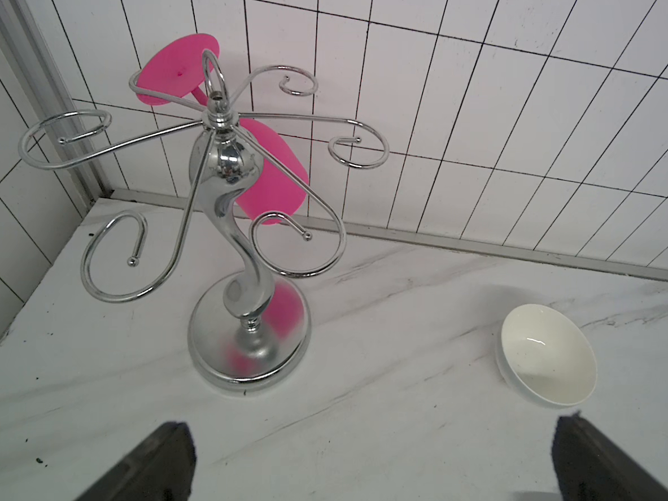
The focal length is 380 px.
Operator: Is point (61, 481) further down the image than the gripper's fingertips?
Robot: yes
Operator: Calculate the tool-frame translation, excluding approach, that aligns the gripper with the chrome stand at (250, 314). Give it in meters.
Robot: left: 0.117, then down: 0.187
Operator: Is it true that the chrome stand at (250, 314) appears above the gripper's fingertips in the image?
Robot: yes
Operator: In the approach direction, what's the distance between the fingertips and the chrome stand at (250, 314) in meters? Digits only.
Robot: 0.263
